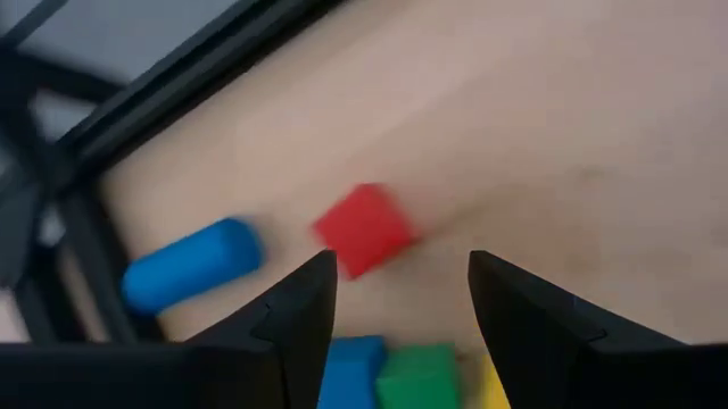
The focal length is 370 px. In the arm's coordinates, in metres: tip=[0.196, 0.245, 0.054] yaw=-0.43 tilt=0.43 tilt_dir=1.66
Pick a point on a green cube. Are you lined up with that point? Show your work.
Green cube: at (421, 372)
Going straight down, the gripper lands at: (419, 253)
Error right in the picture ~ 0.003 m
Error up in the picture ~ -0.045 m
Picture right, in the arm's axes = (cos(yaw), sin(yaw)) = (cos(-0.43), sin(-0.43)) = (0.909, -0.417)
Picture up, in the arm's axes = (-sin(yaw), cos(yaw)) = (0.417, 0.909)
Move = error right * picture right + error up * picture up = 0.003 * (0.909, -0.417) + (-0.045) * (0.417, 0.909) = (-0.016, -0.042) m
Goal = tip + move = (0.196, 0.245) + (-0.016, -0.042) = (0.180, 0.203) m
Length of the move = sqrt((-0.016)**2 + (-0.042)**2) = 0.045 m
Lined up (within 0.02 m)? 0.045 >= 0.02, so no
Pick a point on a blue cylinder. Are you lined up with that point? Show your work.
Blue cylinder: at (189, 264)
Going straight down, the gripper lands at: (419, 253)
Error right in the picture ~ -0.104 m
Error up in the picture ~ -0.005 m
Picture right, in the arm's axes = (cos(yaw), sin(yaw)) = (cos(-0.43), sin(-0.43)) = (0.909, -0.417)
Picture up, in the arm's axes = (-sin(yaw), cos(yaw)) = (0.417, 0.909)
Move = error right * picture right + error up * picture up = -0.104 * (0.909, -0.417) + (-0.005) * (0.417, 0.909) = (-0.097, 0.039) m
Goal = tip + move = (0.196, 0.245) + (-0.097, 0.039) = (0.099, 0.284) m
Length of the move = sqrt((-0.097)**2 + 0.039**2) = 0.105 m
Lined up (within 0.02 m)? 0.105 >= 0.02, so no
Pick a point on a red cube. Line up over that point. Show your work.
Red cube: at (364, 228)
Going straight down, the gripper lands at: (419, 253)
Error right in the picture ~ -0.019 m
Error up in the picture ~ 0.012 m
Picture right, in the arm's axes = (cos(yaw), sin(yaw)) = (cos(-0.43), sin(-0.43)) = (0.909, -0.417)
Picture up, in the arm's axes = (-sin(yaw), cos(yaw)) = (0.417, 0.909)
Move = error right * picture right + error up * picture up = -0.019 * (0.909, -0.417) + 0.012 * (0.417, 0.909) = (-0.012, 0.019) m
Goal = tip + move = (0.196, 0.245) + (-0.012, 0.019) = (0.184, 0.264) m
Length of the move = sqrt((-0.012)**2 + 0.019**2) = 0.022 m
Lined up to begin with (within 0.02 m)? 0.022 >= 0.02, so no
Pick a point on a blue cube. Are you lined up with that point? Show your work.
Blue cube: at (352, 366)
Going straight down, the gripper lands at: (419, 253)
Error right in the picture ~ -0.025 m
Error up in the picture ~ -0.043 m
Picture right, in the arm's axes = (cos(yaw), sin(yaw)) = (cos(-0.43), sin(-0.43)) = (0.909, -0.417)
Picture up, in the arm's axes = (-sin(yaw), cos(yaw)) = (0.417, 0.909)
Move = error right * picture right + error up * picture up = -0.025 * (0.909, -0.417) + (-0.043) * (0.417, 0.909) = (-0.041, -0.029) m
Goal = tip + move = (0.196, 0.245) + (-0.041, -0.029) = (0.155, 0.216) m
Length of the move = sqrt((-0.041)**2 + (-0.029)**2) = 0.050 m
Lined up (within 0.02 m)? 0.050 >= 0.02, so no
